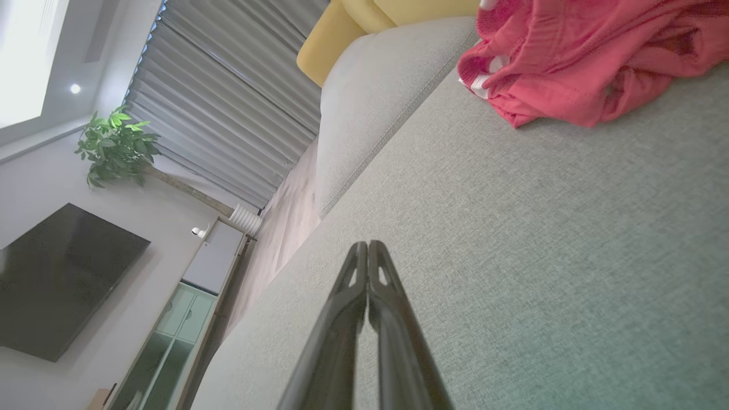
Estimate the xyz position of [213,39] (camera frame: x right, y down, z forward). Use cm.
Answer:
(-163.9, -205.4, 297.3)

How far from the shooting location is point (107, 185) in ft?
8.96

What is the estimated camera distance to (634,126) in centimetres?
14.1

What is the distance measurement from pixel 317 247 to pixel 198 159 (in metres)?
4.04

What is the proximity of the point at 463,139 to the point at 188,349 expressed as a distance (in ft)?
7.89

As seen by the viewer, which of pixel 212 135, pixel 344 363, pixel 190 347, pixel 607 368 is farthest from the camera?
pixel 212 135

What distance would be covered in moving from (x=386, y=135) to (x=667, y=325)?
1.750ft

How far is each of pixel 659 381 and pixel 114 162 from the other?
3.80m

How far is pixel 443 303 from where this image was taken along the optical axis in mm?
180

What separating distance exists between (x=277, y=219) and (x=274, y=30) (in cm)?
206.4

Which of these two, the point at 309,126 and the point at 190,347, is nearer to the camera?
the point at 190,347

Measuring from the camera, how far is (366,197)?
0.35 metres

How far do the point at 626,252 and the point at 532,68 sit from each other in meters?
0.11

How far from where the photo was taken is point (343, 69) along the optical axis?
1.58 meters

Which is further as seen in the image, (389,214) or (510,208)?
(389,214)

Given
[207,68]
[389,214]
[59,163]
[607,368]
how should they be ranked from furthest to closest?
[207,68] → [59,163] → [389,214] → [607,368]

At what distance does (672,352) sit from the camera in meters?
0.10

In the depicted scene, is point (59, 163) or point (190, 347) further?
point (59, 163)

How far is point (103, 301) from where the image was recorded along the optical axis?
2016mm

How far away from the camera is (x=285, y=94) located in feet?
11.04

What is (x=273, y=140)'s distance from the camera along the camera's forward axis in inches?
143.83

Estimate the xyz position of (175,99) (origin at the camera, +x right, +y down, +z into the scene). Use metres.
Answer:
(-2.256, -1.524, 3.269)

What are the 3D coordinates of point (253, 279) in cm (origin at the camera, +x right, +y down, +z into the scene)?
(-94.1, 43.3, 235.9)
